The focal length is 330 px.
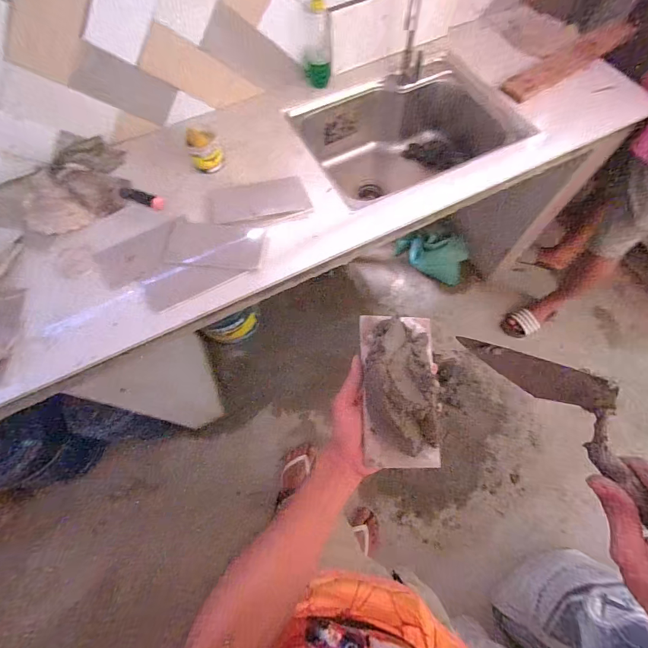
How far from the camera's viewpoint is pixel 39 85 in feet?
2.37

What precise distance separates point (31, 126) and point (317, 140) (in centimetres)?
67.3

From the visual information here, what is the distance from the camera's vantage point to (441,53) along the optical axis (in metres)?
0.94

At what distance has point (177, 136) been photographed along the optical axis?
84.6 centimetres

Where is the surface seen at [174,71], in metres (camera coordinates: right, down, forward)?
(-0.352, -0.593, 0.786)

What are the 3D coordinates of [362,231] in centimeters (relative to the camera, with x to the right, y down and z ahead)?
(9.1, -21.8, 78.7)

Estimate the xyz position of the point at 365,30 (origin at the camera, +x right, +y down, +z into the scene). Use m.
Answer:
(0.111, -0.779, 0.889)

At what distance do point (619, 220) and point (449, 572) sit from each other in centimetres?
136.7

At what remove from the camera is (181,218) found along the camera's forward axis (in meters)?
0.73

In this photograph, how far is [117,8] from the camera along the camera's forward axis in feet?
2.15

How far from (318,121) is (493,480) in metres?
1.41

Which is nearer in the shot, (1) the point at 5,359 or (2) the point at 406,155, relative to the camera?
(1) the point at 5,359

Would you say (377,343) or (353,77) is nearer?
(377,343)

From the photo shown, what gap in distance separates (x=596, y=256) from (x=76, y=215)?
67.01 inches

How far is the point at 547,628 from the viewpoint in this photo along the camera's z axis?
0.92 m

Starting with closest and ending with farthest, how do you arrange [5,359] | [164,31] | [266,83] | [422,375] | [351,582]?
[422,375] → [351,582] → [5,359] → [164,31] → [266,83]

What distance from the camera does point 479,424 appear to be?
1.36 m

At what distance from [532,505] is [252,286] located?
1348 mm

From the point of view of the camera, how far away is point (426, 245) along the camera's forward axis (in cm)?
157.0

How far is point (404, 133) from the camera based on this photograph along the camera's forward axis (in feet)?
3.57

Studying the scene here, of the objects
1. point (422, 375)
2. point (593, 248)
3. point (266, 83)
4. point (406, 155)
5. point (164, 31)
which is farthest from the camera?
point (593, 248)

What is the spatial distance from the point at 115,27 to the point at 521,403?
1.72 m
